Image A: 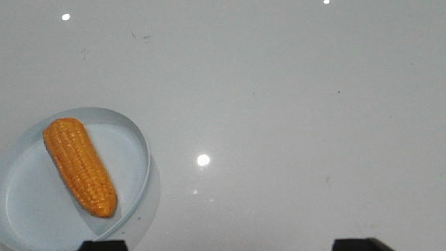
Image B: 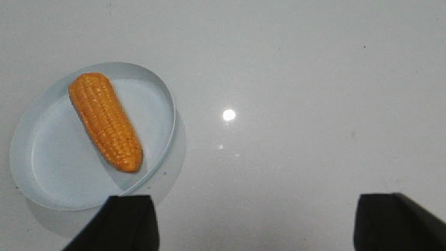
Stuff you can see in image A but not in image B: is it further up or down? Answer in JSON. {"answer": "up"}
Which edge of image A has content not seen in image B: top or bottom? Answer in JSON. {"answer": "top"}
